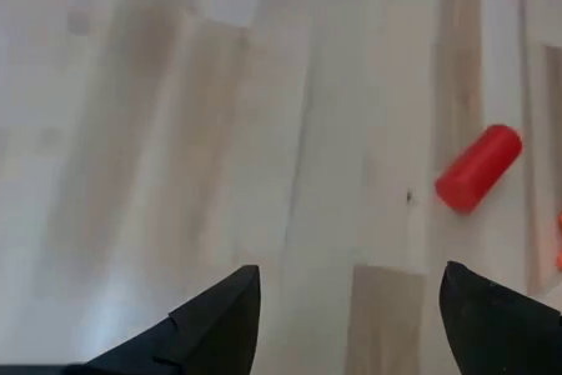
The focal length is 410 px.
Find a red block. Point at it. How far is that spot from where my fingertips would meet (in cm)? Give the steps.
Where the fingertips would meet: at (348, 286), depth ≈ 11.0 cm
Red block: at (463, 185), depth ≈ 25.0 cm
Ahead = object depth − fingertip depth = 25.0 − 11.0 = 14.0 cm
Right of the fingertips ≈ 8.5 cm
Down from the fingertips ≈ -3.8 cm
Distance = √(ahead² + right² + down²) = √(14.0² + 8.5² + (-3.8)²) = 16.8 cm
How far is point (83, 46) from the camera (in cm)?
24.3
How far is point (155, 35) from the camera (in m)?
0.256
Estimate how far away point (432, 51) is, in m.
0.309
